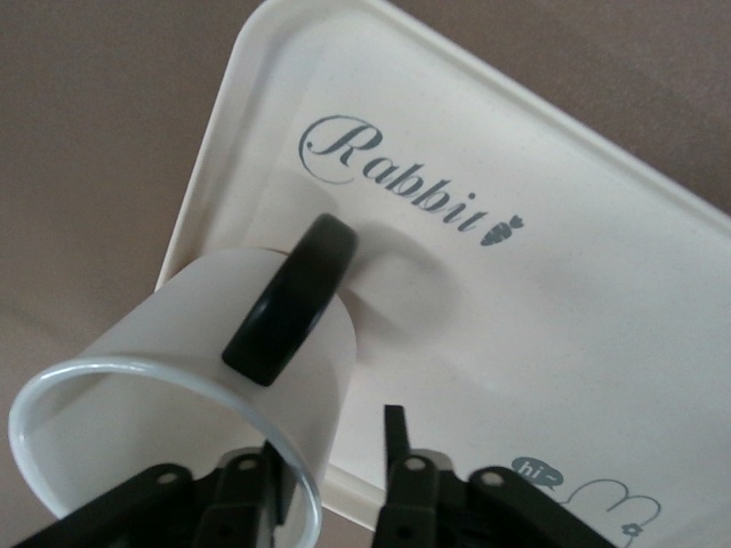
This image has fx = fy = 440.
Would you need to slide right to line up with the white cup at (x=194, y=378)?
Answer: No.
